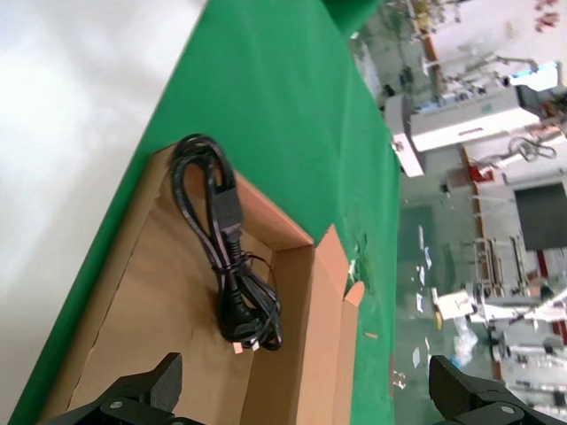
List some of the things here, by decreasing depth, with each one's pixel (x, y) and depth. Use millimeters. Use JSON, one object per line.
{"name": "clear plastic bag", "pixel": [464, 343], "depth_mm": 4245}
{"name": "white paper scrap", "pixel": [451, 305], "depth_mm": 3544}
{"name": "white paper scrap", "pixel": [415, 355], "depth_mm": 2928}
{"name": "white machine", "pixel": [504, 111], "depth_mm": 2477}
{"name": "green cloth", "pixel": [276, 83], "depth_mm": 443}
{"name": "black power cable", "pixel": [248, 310], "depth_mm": 283}
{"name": "cardboard box", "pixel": [154, 296], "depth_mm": 256}

